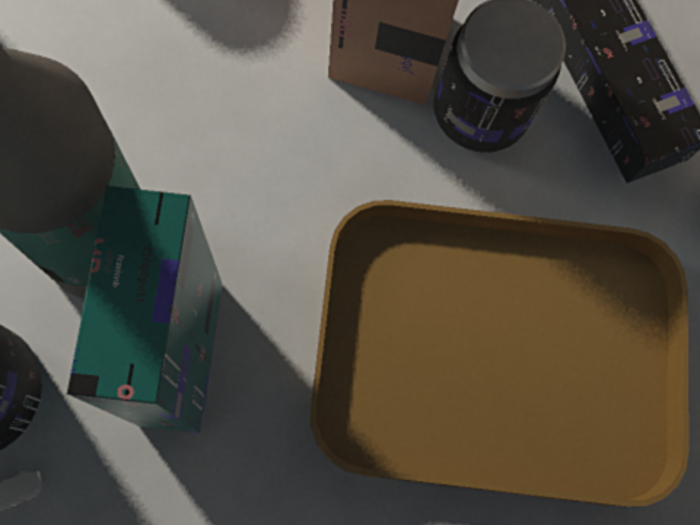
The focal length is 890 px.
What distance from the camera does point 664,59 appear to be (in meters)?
0.583

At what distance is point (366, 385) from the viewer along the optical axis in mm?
556

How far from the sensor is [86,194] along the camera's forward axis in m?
0.409

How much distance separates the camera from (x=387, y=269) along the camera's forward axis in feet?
1.889

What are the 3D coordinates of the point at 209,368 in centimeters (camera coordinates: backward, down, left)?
(-55.0, 6.5, 8.7)

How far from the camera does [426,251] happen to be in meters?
0.580

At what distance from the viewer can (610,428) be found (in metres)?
0.558

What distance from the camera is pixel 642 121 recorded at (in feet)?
1.871

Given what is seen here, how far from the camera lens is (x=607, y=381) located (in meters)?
0.565

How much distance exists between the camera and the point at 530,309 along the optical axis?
0.574 metres

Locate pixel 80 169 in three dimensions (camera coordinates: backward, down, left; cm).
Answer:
(-38.9, -4.1, 11.9)
